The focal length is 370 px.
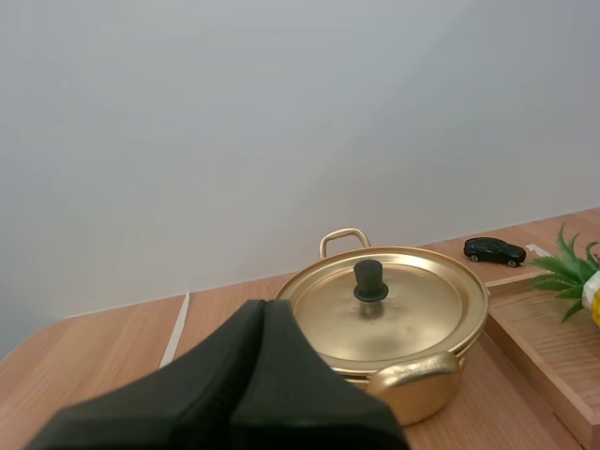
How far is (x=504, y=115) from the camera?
1.502 ft

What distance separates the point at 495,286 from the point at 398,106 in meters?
0.233

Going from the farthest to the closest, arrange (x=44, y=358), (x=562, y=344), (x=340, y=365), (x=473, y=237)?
(x=473, y=237), (x=44, y=358), (x=562, y=344), (x=340, y=365)

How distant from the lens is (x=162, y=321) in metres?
0.459

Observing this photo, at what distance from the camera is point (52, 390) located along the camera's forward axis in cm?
37.6

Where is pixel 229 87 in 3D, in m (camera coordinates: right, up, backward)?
(-0.089, 0.156, -0.416)

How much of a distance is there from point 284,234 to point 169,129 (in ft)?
0.635

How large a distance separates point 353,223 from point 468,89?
0.218m

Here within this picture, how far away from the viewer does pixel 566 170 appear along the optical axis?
1.621 ft

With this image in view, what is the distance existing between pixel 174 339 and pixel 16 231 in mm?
255

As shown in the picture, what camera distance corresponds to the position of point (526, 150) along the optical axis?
478 millimetres

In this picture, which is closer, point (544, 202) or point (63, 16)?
point (63, 16)

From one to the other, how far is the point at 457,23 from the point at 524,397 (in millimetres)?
386

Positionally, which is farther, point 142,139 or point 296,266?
point 296,266

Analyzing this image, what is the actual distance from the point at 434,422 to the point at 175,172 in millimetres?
377

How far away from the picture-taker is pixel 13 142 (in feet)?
1.372

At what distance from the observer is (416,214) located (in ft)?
1.636

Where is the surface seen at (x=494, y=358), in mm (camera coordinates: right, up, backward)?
(159, -114, -306)

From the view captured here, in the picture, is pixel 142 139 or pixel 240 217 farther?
pixel 240 217

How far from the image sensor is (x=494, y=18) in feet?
1.358

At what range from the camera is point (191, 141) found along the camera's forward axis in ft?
1.428

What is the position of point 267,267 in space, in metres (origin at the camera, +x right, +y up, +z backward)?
(-0.054, -0.061, -0.509)

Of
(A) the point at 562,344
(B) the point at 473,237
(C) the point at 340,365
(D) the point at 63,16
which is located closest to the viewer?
(C) the point at 340,365
